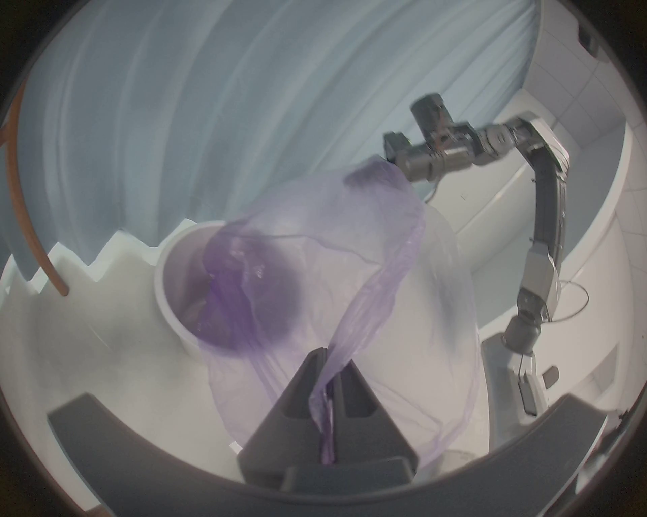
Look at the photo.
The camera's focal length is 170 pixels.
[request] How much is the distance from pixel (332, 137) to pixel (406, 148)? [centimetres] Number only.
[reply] 33.4
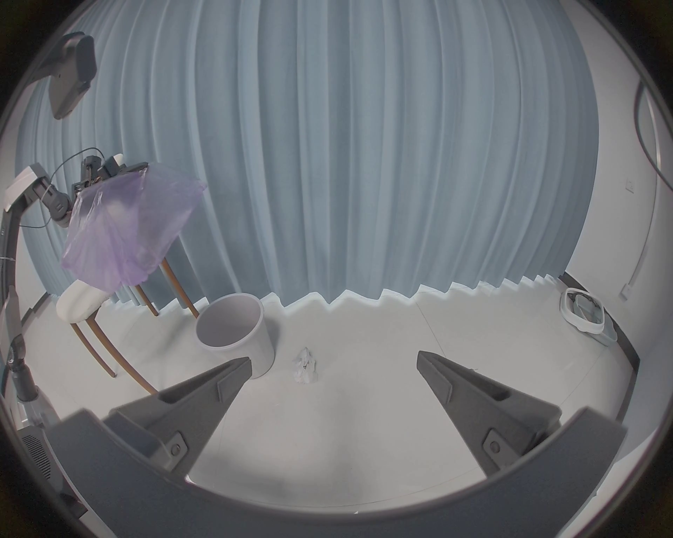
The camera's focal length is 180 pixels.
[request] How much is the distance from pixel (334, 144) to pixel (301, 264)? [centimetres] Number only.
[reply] 48.7
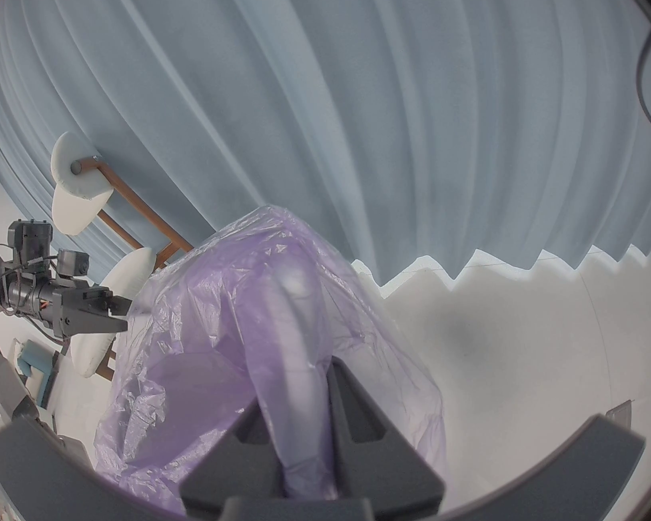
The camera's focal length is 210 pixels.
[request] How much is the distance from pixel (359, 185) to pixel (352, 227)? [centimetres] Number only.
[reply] 14.6
